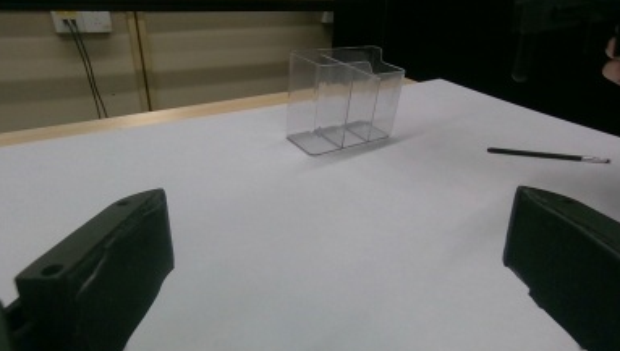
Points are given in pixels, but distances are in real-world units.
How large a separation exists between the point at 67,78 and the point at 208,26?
0.563m

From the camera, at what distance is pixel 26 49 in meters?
1.116

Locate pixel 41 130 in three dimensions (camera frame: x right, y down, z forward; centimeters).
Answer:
(-34.1, -5.8, 43.6)

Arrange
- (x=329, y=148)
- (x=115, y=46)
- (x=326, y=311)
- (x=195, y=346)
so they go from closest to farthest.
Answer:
(x=195, y=346)
(x=326, y=311)
(x=329, y=148)
(x=115, y=46)

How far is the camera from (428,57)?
128.2 centimetres

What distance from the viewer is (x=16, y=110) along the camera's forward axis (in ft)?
3.828

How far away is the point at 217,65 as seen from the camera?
154.4 centimetres

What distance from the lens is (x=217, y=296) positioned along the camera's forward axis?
21.8cm

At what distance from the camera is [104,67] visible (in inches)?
50.39

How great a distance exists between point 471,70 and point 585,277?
4.000 ft

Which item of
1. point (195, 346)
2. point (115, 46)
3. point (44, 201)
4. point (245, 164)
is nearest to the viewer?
point (195, 346)

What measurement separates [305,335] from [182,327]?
0.070 metres

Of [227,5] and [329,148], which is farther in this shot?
[227,5]

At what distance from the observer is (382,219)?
301mm

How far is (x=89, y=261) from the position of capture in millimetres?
59

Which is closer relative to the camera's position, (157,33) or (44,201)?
(44,201)

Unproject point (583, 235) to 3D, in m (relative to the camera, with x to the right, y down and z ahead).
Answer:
(0.054, 0.012, 0.069)

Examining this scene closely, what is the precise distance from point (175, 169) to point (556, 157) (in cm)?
44.5

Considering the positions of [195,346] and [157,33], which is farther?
[157,33]

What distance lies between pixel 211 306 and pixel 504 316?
185mm

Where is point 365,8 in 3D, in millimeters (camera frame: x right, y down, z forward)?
(212, -645, 1363)

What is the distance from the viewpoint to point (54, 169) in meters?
0.321

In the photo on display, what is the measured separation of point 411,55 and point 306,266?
1.278 m
